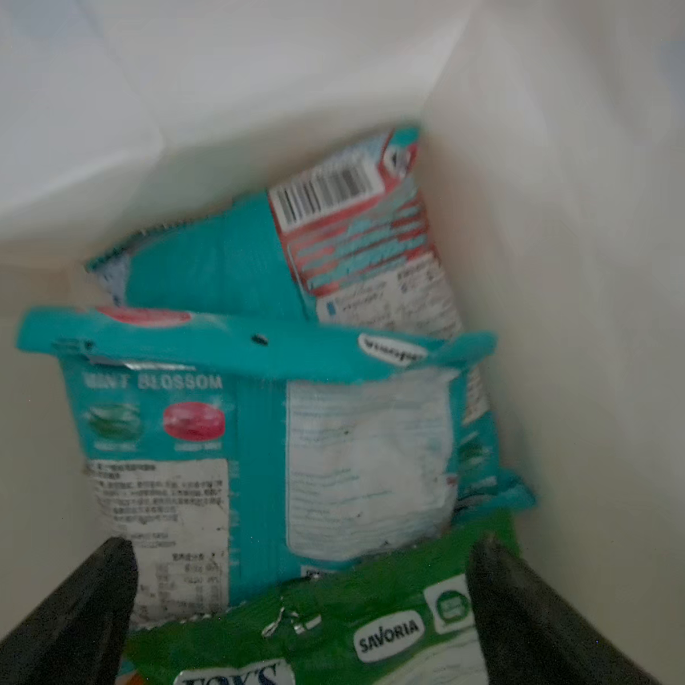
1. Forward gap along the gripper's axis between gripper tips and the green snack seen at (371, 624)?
1.0 centimeters
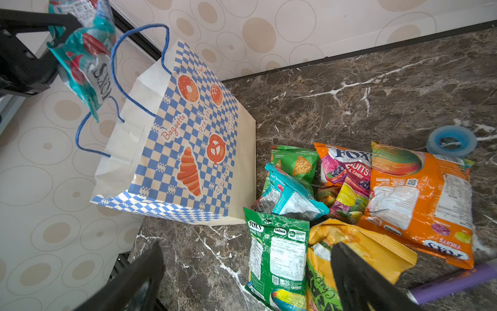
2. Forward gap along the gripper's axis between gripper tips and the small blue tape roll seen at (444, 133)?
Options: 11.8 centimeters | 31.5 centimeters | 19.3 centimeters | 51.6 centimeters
19.3 centimeters
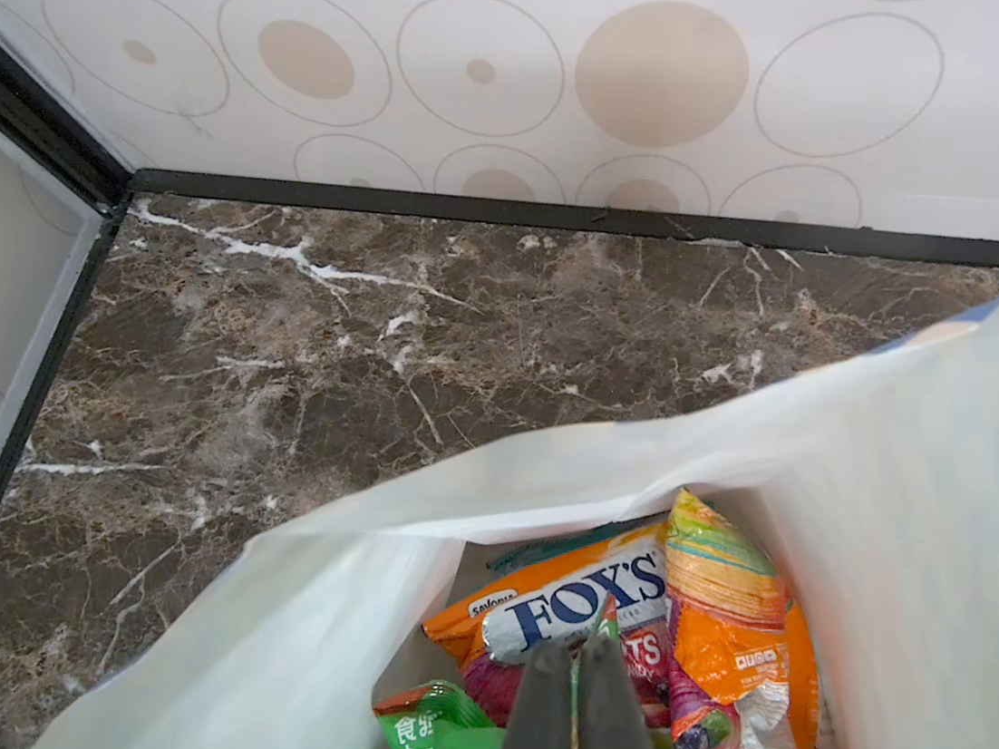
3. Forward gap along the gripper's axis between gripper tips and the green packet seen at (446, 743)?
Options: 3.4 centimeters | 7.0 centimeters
7.0 centimeters
